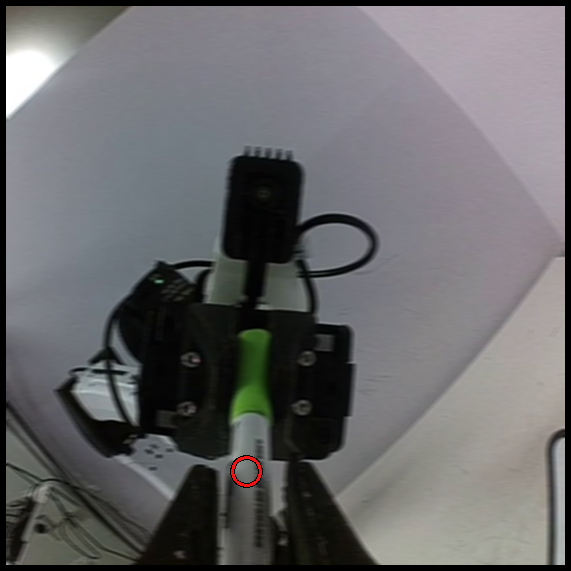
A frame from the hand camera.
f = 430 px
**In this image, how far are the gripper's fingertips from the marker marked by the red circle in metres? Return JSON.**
{"estimate_m": 0.008}

